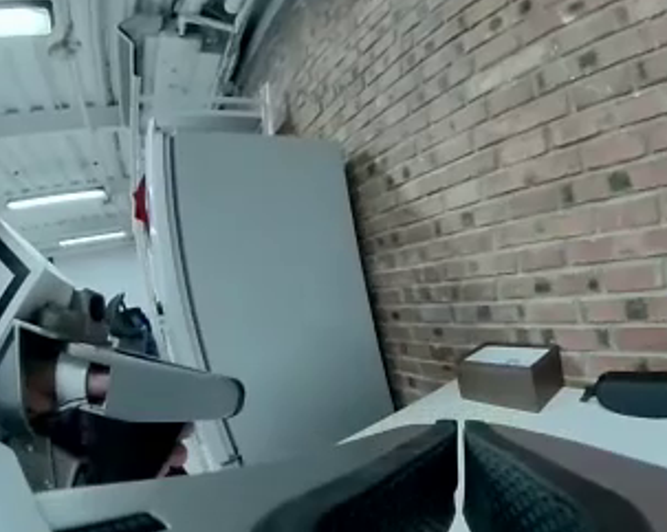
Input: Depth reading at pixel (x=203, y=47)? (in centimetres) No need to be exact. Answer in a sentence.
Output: Pixel (x=203, y=47) is at a depth of 191 centimetres.
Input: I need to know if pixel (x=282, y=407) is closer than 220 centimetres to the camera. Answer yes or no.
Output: Yes.
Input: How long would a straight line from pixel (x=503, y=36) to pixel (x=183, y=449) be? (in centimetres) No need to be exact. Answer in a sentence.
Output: The distance from pixel (x=503, y=36) to pixel (x=183, y=449) is 83 centimetres.
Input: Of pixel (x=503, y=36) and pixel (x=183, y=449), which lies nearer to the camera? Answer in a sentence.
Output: Out of pixel (x=503, y=36) and pixel (x=183, y=449), closest to the camera is pixel (x=183, y=449).
